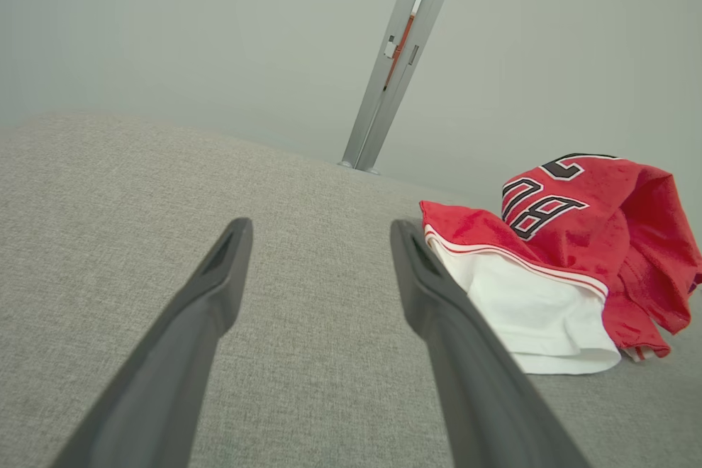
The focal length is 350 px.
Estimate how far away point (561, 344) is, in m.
0.25
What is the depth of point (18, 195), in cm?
25.1
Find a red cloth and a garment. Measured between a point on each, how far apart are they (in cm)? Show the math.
Red cloth: at (592, 223), depth: about 29.5 cm
Garment: at (580, 269), depth: about 28.2 cm
Offset in the image plane: about 4.3 cm
Depth offset = 29.5 - 28.2 = 1.3 cm
Distance = sqrt(offset in the image plane^2 + depth offset^2) = sqrt(4.3^2 + 1.3^2) = 4.5 cm
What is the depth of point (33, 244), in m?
0.22
